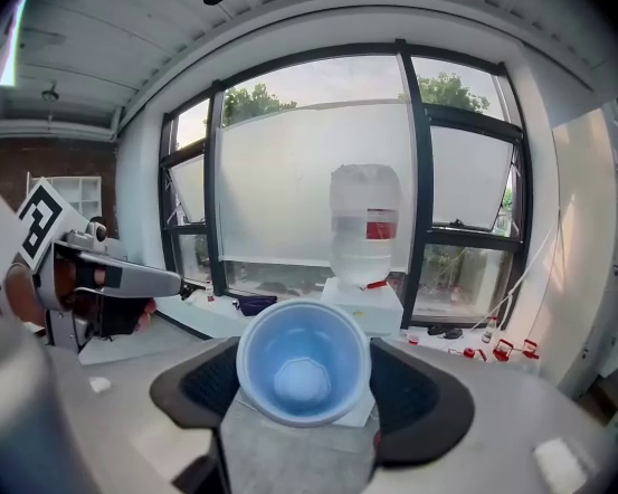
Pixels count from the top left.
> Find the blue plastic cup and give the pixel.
(302, 362)
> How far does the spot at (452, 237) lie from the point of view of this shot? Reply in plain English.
36.2 inches from the camera.
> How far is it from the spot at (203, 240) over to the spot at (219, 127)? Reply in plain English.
It's about 44.9 inches.
